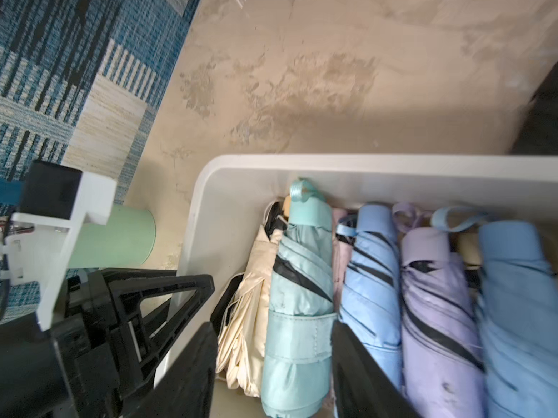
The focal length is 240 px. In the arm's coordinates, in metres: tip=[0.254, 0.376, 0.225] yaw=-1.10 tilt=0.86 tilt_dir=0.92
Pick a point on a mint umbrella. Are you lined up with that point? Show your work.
Mint umbrella: at (302, 287)
Spot straight below the gripper: (339, 308)
Gap right in the picture: about -0.022 m
Gap up in the picture: about 0.016 m
Picture right, in the arm's axes = (cos(yaw), sin(yaw)) = (cos(-1.10), sin(-1.10)) = (0.454, -0.891)
Picture up, in the arm's axes = (-sin(yaw), cos(yaw)) = (0.891, 0.454)
Move = gap right * picture right + gap up * picture up = -0.022 * (0.454, -0.891) + 0.016 * (0.891, 0.454) = (0.004, 0.027) m
Target = tip + move = (0.254, 0.376) + (0.004, 0.027) = (0.258, 0.403) m
Length of the move = sqrt(0.004^2 + 0.027^2) = 0.027 m
Lined up (within 0.02 m)? 0.027 >= 0.02, so no
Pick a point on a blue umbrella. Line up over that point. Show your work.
Blue umbrella: at (372, 279)
Spot straight below the gripper: (339, 308)
Gap right in the picture: about 0.028 m
Gap up in the picture: about 0.022 m
Picture right, in the arm's axes = (cos(yaw), sin(yaw)) = (cos(-1.10), sin(-1.10)) = (0.454, -0.891)
Picture up, in the arm's axes = (-sin(yaw), cos(yaw)) = (0.891, 0.454)
Move = gap right * picture right + gap up * picture up = 0.028 * (0.454, -0.891) + 0.022 * (0.891, 0.454) = (0.032, -0.015) m
Target = tip + move = (0.254, 0.376) + (0.032, -0.015) = (0.286, 0.361) m
Length of the move = sqrt(0.032^2 + (-0.015)^2) = 0.035 m
Lined up already (within 0.02 m)? 0.035 >= 0.02, so no
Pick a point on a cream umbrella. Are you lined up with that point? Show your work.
Cream umbrella: at (250, 287)
Spot straight below the gripper: (339, 308)
Gap right in the picture: about -0.082 m
Gap up in the picture: about 0.015 m
Picture right, in the arm's axes = (cos(yaw), sin(yaw)) = (cos(-1.10), sin(-1.10)) = (0.454, -0.891)
Picture up, in the arm's axes = (-sin(yaw), cos(yaw)) = (0.891, 0.454)
Move = gap right * picture right + gap up * picture up = -0.082 * (0.454, -0.891) + 0.015 * (0.891, 0.454) = (-0.024, 0.080) m
Target = tip + move = (0.254, 0.376) + (-0.024, 0.080) = (0.230, 0.456) m
Length of the move = sqrt((-0.024)^2 + 0.080^2) = 0.084 m
Lined up (within 0.02 m)? 0.084 >= 0.02, so no
